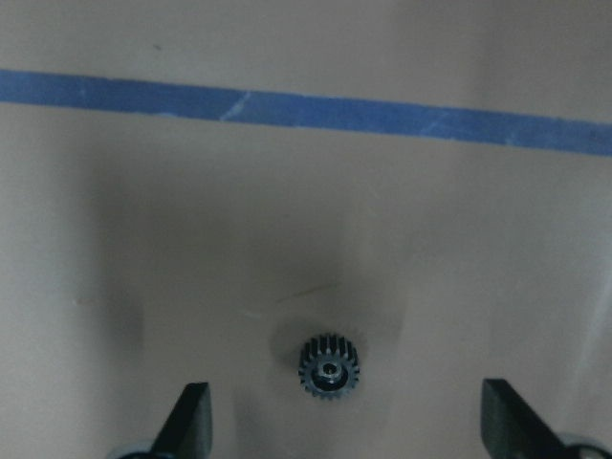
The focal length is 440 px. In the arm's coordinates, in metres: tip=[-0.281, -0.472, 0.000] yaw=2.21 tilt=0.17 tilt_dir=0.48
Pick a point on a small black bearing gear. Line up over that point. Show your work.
Small black bearing gear: pixel (328, 372)
Spot straight below the gripper: (343, 390)
Gap right in the picture ≈ -0.005 m
Gap up in the picture ≈ 0.006 m
Picture right, in the arm's axes = (cos(yaw), sin(yaw)) = (cos(2.21), sin(2.21)) = (-0.597, 0.803)
Picture up, in the arm's axes = (-sin(yaw), cos(yaw)) = (-0.803, -0.597)
Move = gap right · picture right + gap up · picture up = -0.005 · (-0.597, 0.803) + 0.006 · (-0.803, -0.597) = (-0.002, -0.008) m
New position = tip + move = (-0.281, -0.472) + (-0.002, -0.008) = (-0.283, -0.480) m
Distance to move = √((-0.002)² + (-0.008)²) = 0.008 m
Lined up before the move (within 0.02 m)? 0.008 < 0.02, so yes
